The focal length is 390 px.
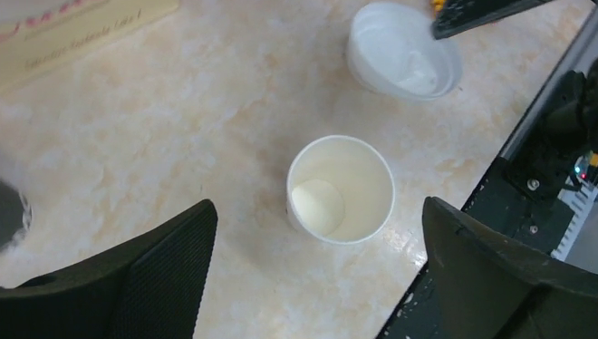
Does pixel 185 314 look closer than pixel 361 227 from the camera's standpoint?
Yes

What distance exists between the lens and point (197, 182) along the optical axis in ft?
1.326

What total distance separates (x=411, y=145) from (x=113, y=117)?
326mm

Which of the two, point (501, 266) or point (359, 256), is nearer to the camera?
point (501, 266)

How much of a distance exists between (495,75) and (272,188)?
0.330m

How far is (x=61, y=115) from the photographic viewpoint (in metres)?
0.399

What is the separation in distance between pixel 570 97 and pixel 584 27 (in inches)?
5.46

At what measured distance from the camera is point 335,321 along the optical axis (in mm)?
393

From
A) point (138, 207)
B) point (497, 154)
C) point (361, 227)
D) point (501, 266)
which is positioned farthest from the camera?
point (497, 154)

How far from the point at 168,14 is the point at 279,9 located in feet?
0.418

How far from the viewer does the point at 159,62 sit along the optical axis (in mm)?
429

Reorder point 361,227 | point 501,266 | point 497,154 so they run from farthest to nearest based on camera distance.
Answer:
point 497,154 > point 361,227 > point 501,266

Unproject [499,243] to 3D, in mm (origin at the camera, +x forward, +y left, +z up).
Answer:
(96, -51, -19)

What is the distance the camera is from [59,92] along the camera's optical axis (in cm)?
40.5

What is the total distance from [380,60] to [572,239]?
33.4cm

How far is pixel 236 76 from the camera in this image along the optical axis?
43.9 cm

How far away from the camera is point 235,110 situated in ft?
1.409

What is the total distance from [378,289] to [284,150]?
0.176m

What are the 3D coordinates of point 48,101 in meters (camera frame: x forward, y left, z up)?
(0.401, 0.251, 0.068)

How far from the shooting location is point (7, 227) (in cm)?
32.3

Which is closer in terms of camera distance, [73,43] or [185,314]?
[185,314]

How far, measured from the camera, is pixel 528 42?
20.48 inches

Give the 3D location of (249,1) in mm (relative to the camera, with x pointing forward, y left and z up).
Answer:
(465, 59, 201)
